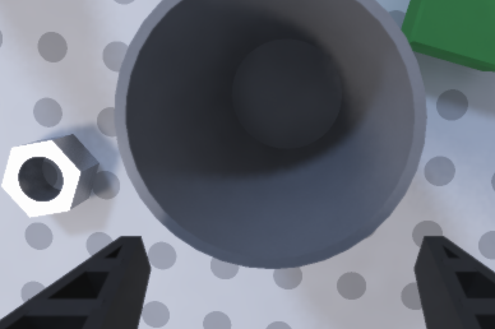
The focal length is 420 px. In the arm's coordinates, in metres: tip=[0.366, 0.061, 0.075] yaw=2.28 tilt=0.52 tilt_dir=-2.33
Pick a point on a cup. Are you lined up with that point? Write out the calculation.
Cup: at (271, 114)
Where the gripper would land: (289, 211)
Error right in the picture ≈ -0.011 m
Error up in the picture ≈ 0.024 m
Picture right, in the arm's axes = (cos(yaw), sin(yaw)) = (cos(2.28), sin(2.28)) = (-0.651, 0.759)
Picture up, in the arm's axes = (-sin(yaw), cos(yaw)) = (-0.759, -0.651)
Move = error right · picture right + error up · picture up = -0.011 · (-0.651, 0.759) + 0.024 · (-0.759, -0.651) = (-0.011, -0.024) m
New position = tip + move = (0.366, 0.061) + (-0.011, -0.024) = (0.355, 0.037) m
Length of the move = √((-0.011)² + (-0.024)²) = 0.026 m
Lined up (within 0.02 m)? 0.026 ≥ 0.02, so no
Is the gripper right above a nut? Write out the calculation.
Nut: at (35, 182)
Where the gripper would land: (289, 211)
Error right in the picture ≈ -0.121 m
Error up in the picture ≈ -0.009 m (measured parallel to the ground, though from here the point appears above the landing spot)
Picture right, in the arm's axes = (cos(yaw), sin(yaw)) = (cos(2.28), sin(2.28)) = (-0.651, 0.759)
Picture up, in the arm's axes = (-sin(yaw), cos(yaw)) = (-0.759, -0.651)
Move = error right · picture right + error up · picture up = -0.121 · (-0.651, 0.759) + (-0.009) · (-0.759, -0.651) = (0.086, -0.086) m
New position = tip + move = (0.366, 0.061) + (0.086, -0.086) = (0.452, -0.025) m
Length of the move = √(0.086² + (-0.086)²) = 0.122 m
Lined up (within 0.02 m)? 0.122 ≥ 0.02, so no
